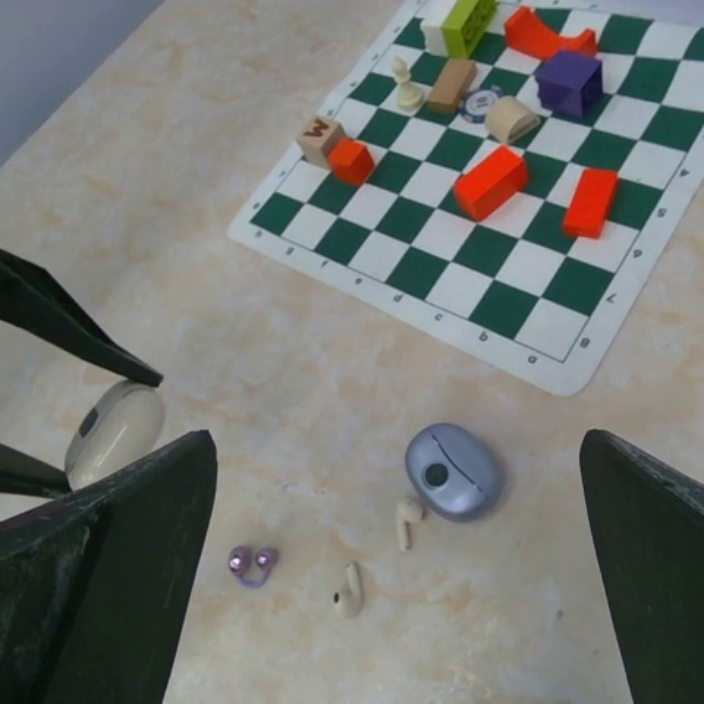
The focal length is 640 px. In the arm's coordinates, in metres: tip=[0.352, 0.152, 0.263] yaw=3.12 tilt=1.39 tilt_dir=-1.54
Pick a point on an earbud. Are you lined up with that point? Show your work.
Earbud: pixel (348, 597)
Spot straight below the gripper: (517, 599)
Error right in the picture ≈ -0.099 m
Error up in the picture ≈ 0.003 m
Picture right, in the arm's axes = (cos(yaw), sin(yaw)) = (cos(3.12), sin(3.12)) = (-1.000, 0.022)
Picture up, in the arm's axes = (-sin(yaw), cos(yaw)) = (-0.022, -1.000)
Move = error right × picture right + error up × picture up = -0.099 × (-1.000, 0.022) + 0.003 × (-0.022, -1.000) = (0.099, -0.005) m
New position = tip + move = (0.352, 0.152) + (0.099, -0.005) = (0.451, 0.147) m
Distance to move = √(0.099² + (-0.005)²) = 0.099 m
Lined up (within 0.02 m)? 0.099 ≥ 0.02, so no
